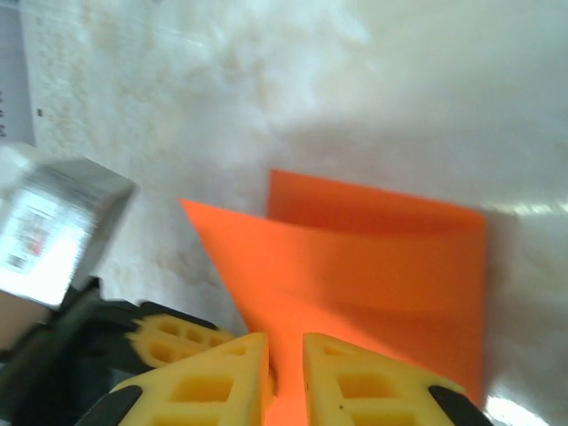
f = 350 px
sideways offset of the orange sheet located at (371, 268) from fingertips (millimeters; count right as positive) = 27
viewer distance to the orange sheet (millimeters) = 111
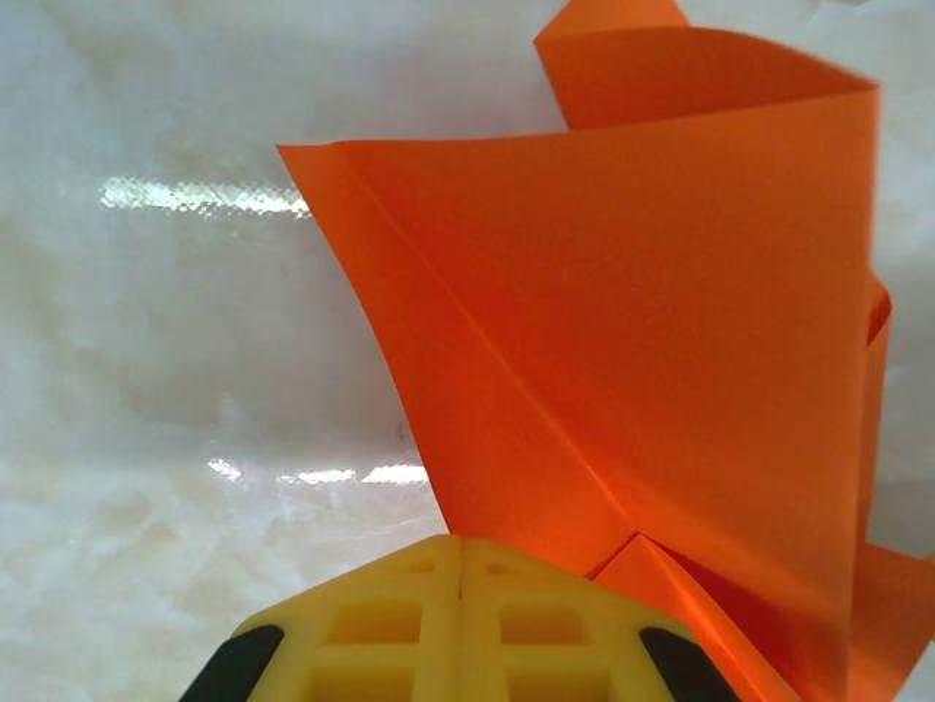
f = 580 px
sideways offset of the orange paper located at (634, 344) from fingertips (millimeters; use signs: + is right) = 29
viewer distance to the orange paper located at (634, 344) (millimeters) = 98
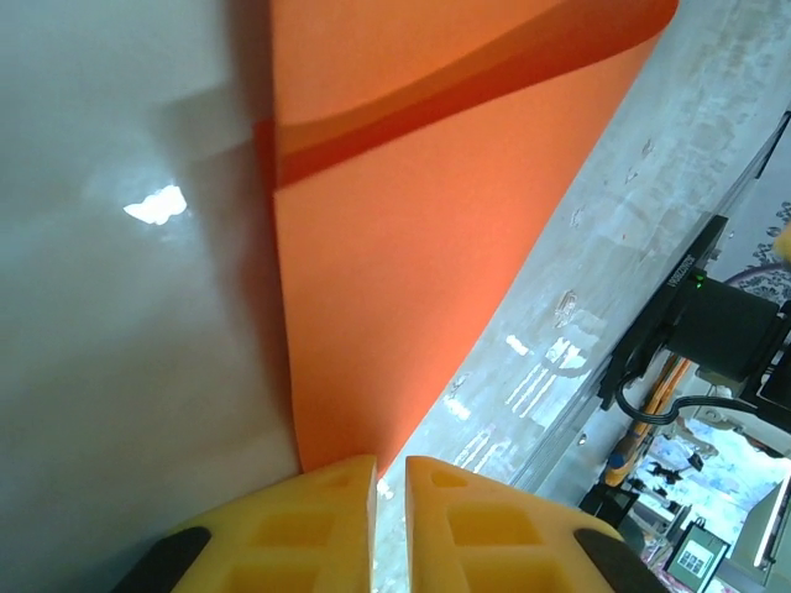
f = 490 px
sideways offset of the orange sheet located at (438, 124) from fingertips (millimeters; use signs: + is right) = 6
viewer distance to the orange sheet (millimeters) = 65
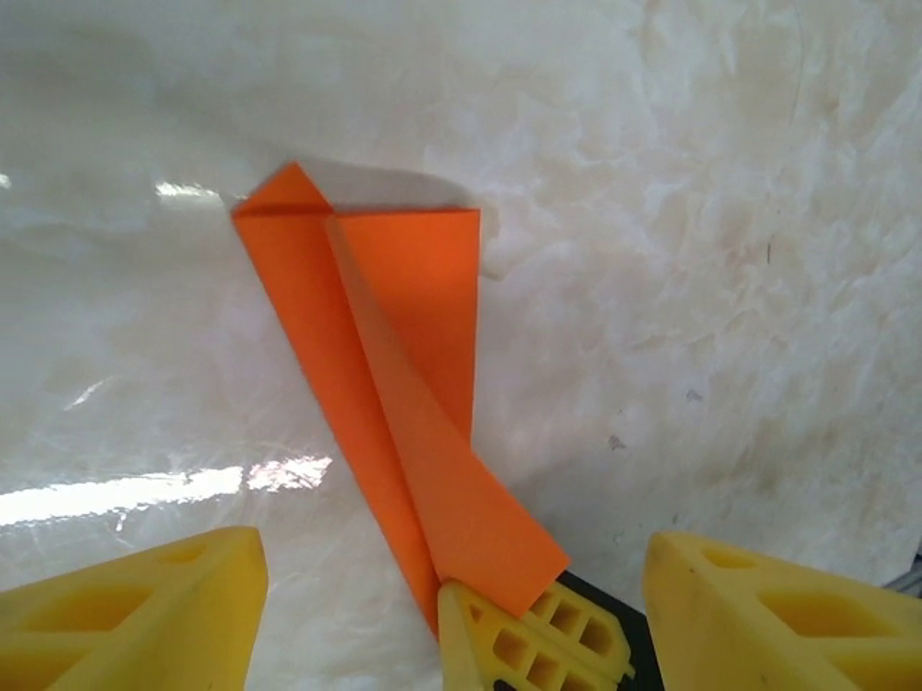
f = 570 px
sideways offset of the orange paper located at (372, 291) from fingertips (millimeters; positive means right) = -25
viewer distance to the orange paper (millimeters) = 166
